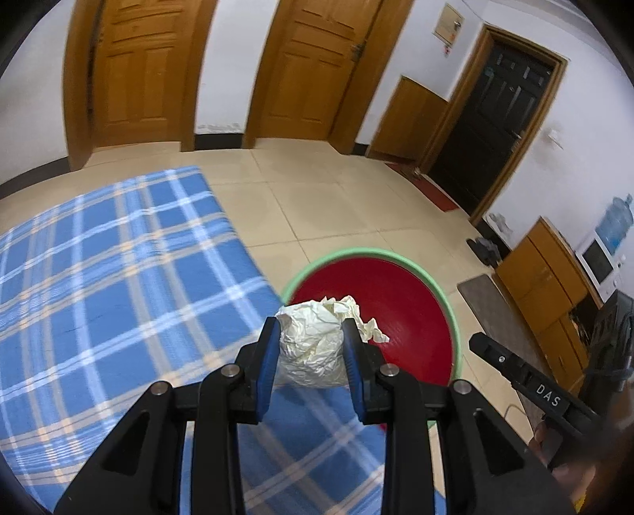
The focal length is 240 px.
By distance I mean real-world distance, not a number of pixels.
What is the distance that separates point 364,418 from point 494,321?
150.8 cm

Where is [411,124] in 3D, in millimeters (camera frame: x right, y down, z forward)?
(941, -1323, 1940)

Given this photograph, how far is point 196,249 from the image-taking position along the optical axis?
226 millimetres

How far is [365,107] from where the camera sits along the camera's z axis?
167.6 centimetres

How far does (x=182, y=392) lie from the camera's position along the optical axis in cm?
6.6

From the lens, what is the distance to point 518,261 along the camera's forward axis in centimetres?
119.1

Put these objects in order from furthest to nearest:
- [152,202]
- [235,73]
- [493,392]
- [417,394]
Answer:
[235,73], [493,392], [152,202], [417,394]

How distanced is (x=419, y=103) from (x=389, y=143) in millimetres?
519

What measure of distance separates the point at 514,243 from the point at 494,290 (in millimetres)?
674

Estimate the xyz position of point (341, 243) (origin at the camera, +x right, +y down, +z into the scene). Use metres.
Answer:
(0.133, -0.092, 1.174)

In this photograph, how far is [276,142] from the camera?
5.872 ft

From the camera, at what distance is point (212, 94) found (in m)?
1.165

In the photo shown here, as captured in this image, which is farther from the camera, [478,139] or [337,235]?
[478,139]

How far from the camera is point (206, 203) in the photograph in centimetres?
27.3

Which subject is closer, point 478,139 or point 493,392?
point 493,392

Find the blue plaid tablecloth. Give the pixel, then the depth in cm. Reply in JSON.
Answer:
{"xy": [119, 277], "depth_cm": 17.6}

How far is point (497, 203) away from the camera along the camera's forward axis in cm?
167.3

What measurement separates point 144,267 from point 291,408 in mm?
182
